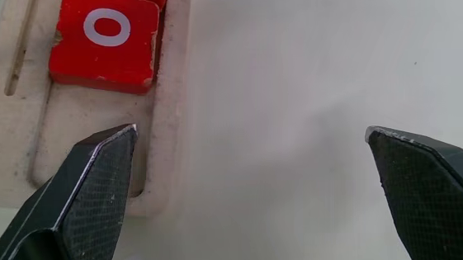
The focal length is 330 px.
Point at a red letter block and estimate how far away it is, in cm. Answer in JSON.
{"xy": [104, 51], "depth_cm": 10.3}
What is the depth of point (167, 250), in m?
0.096
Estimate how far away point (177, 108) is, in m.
0.107
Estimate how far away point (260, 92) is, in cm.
12.0
